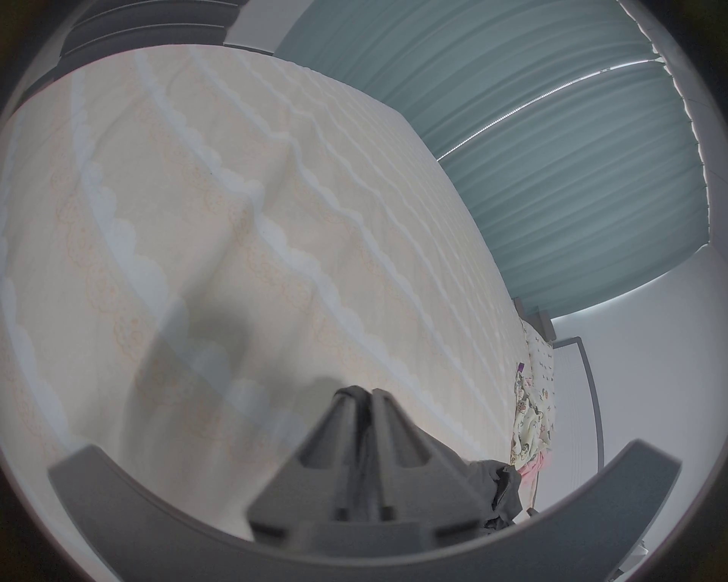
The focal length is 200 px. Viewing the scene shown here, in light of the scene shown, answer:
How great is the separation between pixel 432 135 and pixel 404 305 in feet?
4.530

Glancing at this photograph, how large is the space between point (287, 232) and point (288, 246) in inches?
0.43

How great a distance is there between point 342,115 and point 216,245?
32.1cm

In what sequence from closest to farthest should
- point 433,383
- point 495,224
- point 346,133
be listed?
point 433,383 < point 346,133 < point 495,224

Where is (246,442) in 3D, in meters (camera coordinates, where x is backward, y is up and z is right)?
(-0.065, -0.066, -0.051)

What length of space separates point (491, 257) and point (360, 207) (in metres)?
1.102

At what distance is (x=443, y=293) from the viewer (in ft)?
0.874

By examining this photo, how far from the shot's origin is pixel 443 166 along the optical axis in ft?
3.732

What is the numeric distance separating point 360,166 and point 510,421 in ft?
2.158

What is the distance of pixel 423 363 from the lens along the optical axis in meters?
0.176

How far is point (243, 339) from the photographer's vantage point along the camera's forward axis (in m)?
0.081

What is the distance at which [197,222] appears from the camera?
0.079m

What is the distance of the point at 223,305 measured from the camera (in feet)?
0.260

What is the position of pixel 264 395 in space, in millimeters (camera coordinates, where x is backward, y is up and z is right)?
(-79, -48, -46)

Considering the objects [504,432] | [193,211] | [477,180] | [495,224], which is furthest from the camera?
[495,224]

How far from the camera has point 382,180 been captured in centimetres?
25.0

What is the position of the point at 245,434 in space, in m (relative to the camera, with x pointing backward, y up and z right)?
(-0.066, -0.062, -0.051)

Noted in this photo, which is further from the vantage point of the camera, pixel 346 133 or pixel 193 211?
pixel 346 133

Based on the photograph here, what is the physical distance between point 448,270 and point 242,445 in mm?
335

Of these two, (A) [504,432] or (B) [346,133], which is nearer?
(B) [346,133]

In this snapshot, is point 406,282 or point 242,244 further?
point 406,282

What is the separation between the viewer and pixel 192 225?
7.7 centimetres

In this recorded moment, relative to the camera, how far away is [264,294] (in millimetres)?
95
